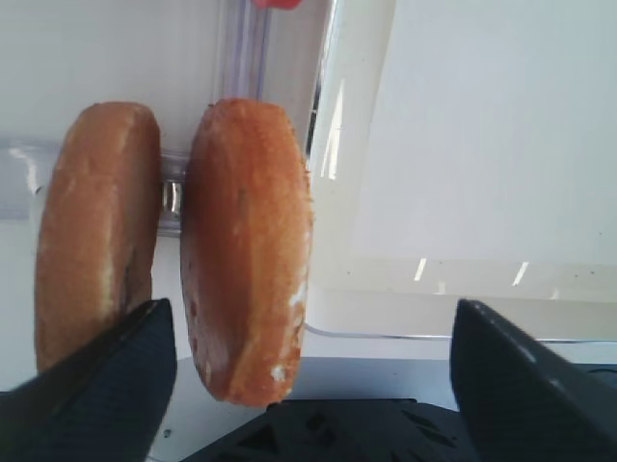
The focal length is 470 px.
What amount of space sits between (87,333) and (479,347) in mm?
86

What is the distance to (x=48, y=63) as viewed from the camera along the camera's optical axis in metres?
0.17

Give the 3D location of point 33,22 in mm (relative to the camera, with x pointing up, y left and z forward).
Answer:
(66, 97, 167)

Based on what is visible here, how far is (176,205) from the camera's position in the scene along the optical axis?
0.20 meters

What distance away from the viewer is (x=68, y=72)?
17.5 cm

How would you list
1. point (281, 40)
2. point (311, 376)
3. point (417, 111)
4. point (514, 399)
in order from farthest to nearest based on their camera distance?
1. point (311, 376)
2. point (417, 111)
3. point (281, 40)
4. point (514, 399)

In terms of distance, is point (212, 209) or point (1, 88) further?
point (1, 88)

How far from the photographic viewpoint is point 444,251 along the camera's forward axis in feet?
0.78

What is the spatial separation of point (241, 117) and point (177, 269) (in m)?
0.11

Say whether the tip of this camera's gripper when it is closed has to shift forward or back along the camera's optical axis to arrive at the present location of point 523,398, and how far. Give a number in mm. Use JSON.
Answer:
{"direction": "back", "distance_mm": 38}

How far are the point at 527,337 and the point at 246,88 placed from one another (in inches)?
5.38

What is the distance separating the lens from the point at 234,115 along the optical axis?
0.425 feet

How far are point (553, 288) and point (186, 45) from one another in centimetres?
22.3

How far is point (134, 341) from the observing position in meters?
0.10

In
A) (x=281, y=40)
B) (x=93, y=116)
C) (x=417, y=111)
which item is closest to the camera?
(x=93, y=116)

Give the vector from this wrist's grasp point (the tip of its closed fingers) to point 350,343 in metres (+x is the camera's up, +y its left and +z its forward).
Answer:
(-0.044, -0.021, 0.134)

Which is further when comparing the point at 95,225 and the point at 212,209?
the point at 212,209

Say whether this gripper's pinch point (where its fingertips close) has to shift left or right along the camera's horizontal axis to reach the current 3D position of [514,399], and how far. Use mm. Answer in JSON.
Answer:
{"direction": "right", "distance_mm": 36}

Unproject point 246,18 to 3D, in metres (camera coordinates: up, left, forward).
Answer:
(0.072, 0.024, 0.177)

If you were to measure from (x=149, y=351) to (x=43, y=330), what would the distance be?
0.03m

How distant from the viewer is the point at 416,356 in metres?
0.27

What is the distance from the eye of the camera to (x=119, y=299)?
0.369 ft

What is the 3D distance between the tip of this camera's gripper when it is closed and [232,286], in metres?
0.02

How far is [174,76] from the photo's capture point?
0.597ft

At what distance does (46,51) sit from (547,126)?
0.21 meters

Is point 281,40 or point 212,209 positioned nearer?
point 212,209

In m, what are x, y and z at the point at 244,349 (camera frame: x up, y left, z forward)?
(-0.036, 0.017, 0.121)
